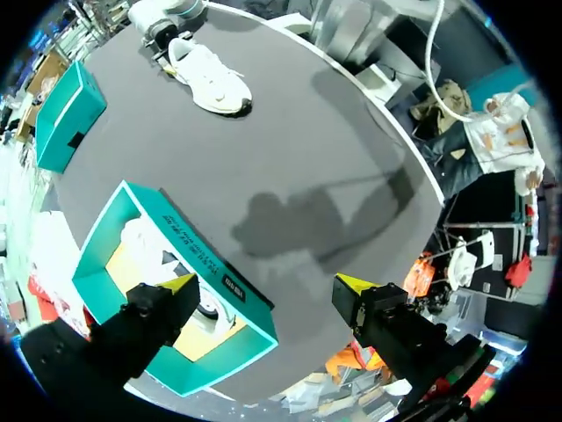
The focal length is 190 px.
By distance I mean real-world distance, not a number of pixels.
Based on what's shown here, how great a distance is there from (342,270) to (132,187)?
0.470 metres

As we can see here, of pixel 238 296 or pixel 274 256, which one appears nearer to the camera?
pixel 238 296

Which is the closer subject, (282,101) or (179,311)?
(179,311)

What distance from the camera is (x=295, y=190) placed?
1.330 feet

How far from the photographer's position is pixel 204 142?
38.7 cm

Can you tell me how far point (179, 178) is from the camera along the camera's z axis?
0.377m

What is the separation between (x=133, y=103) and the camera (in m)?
0.364

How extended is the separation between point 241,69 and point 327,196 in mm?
416

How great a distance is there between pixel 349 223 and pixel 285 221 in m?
0.157

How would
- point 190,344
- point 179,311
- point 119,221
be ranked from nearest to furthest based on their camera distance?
point 179,311 < point 119,221 < point 190,344

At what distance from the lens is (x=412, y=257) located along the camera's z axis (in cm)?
44.1

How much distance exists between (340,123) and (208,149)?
1.104ft

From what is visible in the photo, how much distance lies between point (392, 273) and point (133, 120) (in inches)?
33.37

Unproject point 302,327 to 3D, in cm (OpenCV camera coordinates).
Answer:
(7.4, 29.5, 39.2)

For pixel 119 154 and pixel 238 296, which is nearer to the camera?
pixel 238 296

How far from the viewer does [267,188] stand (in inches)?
15.69

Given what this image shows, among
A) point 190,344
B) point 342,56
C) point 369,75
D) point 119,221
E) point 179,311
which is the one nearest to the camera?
point 179,311

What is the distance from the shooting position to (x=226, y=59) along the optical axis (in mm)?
403

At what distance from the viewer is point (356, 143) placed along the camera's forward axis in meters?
0.432

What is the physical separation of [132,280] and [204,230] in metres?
0.244

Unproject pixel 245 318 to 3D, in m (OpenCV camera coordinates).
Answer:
(-0.042, 0.167, 0.246)

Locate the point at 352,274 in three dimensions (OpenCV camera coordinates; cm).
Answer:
(19.8, 16.3, 41.3)

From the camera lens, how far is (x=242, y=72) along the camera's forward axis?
0.406m
